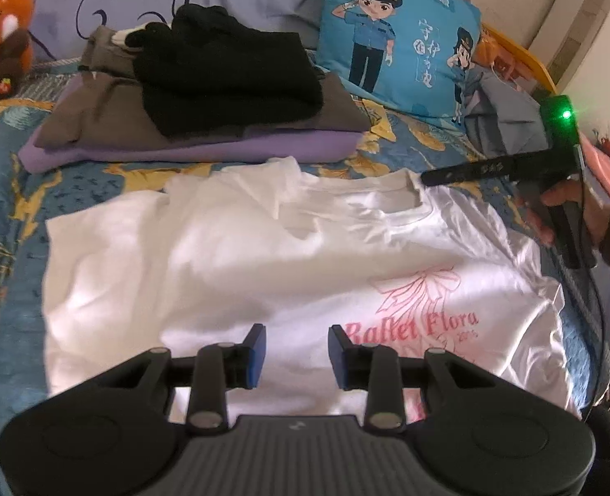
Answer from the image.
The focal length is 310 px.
Q: Which is the more faraway one, the surface at column 209, row 146 or the white T-shirt at column 267, row 250?
A: the surface at column 209, row 146
Q: The surface at column 305, row 174 is less than 60 cm from camera, true?
A: yes
